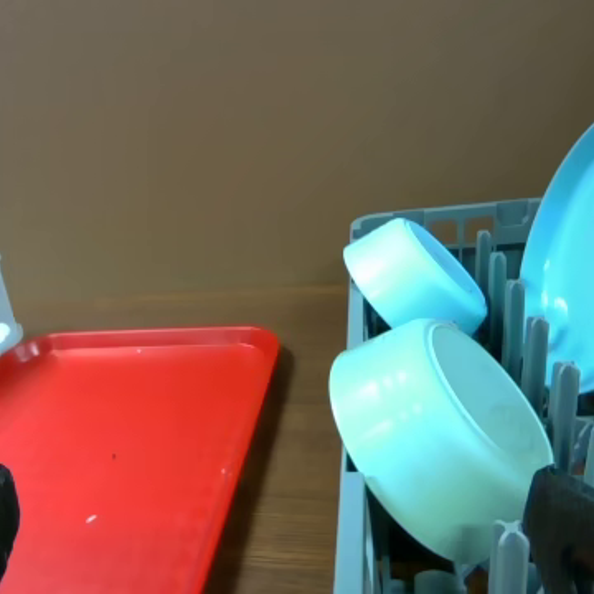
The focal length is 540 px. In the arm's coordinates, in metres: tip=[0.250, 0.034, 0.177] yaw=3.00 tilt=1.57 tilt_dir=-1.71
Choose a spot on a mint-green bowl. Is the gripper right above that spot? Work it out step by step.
Mint-green bowl: at (443, 419)
Where the gripper would land: below the picture
Gap right in the picture ≈ 0.058 m
Gap up in the picture ≈ 0.104 m
Picture right, in the arm's axes = (cos(yaw), sin(yaw)) = (cos(3.00), sin(3.00)) = (-0.990, 0.141)
Picture up, in the arm's axes = (-sin(yaw), cos(yaw)) = (-0.141, -0.990)
Move = gap right * picture right + gap up * picture up = 0.058 * (-0.990, 0.141) + 0.104 * (-0.141, -0.990) = (-0.072, -0.095) m
Target = tip + move = (0.250, 0.034) + (-0.072, -0.095) = (0.178, -0.061) m
Length of the move = sqrt((-0.072)^2 + (-0.095)^2) = 0.119 m
Lined up (within 0.02 m)? 0.119 >= 0.02, so no
